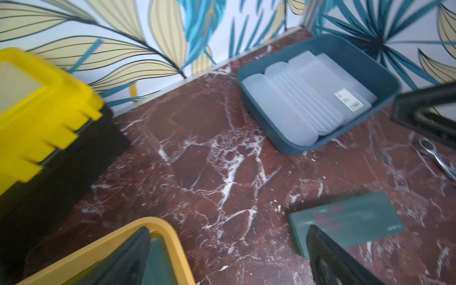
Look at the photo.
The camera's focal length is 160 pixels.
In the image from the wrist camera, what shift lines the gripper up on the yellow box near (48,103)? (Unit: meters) Roughly 0.238 meters left and 0.035 meters up.
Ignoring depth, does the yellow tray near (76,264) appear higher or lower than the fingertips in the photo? The yellow tray near (76,264) is lower in the photo.
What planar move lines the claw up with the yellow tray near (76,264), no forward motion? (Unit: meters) Adjust 0.223 meters left and 0.170 meters down.
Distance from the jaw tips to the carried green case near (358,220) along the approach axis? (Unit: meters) Close to 0.138 meters.
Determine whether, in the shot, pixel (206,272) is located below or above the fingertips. In the shot, pixel (206,272) is below the fingertips.
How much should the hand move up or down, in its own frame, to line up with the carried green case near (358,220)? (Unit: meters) The gripper should go 0.166 meters down.
